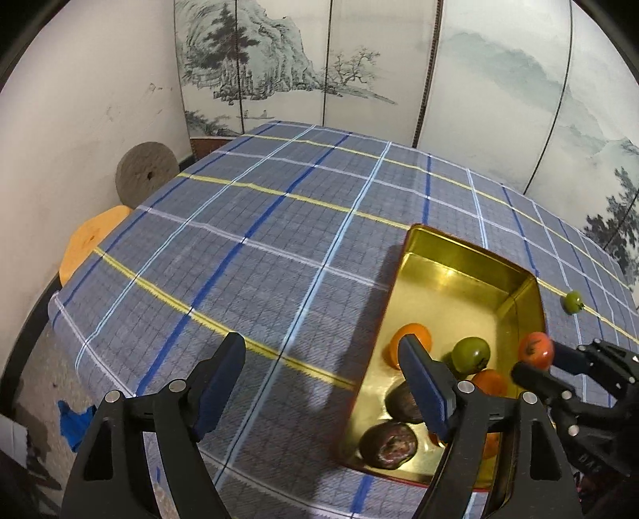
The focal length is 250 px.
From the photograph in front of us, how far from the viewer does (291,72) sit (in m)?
0.891

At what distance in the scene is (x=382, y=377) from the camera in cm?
19.0

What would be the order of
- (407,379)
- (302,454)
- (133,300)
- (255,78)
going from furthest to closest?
(255,78) → (133,300) → (302,454) → (407,379)

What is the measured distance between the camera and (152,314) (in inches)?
8.40

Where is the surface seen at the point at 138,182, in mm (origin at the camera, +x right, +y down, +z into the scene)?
(-1095, -527, 1113)

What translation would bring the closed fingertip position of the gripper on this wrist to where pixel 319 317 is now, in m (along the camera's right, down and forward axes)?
(0.000, 0.010, 0.097)

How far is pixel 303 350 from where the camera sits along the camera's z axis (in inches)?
8.10

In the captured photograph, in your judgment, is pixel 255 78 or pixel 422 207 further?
pixel 255 78

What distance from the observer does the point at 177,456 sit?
0.138ft

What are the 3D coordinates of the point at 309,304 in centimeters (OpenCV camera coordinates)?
(-1.1, 3.3, 23.6)

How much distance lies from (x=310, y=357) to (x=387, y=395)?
0.074 metres

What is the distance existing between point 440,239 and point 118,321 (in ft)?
1.225

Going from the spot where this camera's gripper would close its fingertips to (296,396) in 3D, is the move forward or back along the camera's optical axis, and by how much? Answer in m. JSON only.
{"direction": "forward", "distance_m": 0.048}

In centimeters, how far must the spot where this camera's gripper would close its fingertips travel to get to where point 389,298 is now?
7.7

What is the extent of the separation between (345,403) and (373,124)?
1.009 meters

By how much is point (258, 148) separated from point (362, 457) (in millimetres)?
545

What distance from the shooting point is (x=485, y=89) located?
0.516m

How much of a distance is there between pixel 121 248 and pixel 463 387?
40.5 centimetres

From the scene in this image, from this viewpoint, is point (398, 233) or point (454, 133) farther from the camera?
point (454, 133)

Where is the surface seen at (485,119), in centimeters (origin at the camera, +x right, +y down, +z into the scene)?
(58.3, -53.1, 59.3)

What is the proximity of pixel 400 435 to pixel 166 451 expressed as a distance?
0.152 meters

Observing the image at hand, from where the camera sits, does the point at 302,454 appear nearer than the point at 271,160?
Yes

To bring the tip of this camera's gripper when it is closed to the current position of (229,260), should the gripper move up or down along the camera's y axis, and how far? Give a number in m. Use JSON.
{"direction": "up", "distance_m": 0.046}

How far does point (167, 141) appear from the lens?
4.103ft

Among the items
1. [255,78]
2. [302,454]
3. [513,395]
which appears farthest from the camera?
[255,78]

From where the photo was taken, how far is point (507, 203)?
0.413 meters

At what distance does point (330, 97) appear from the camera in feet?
3.039
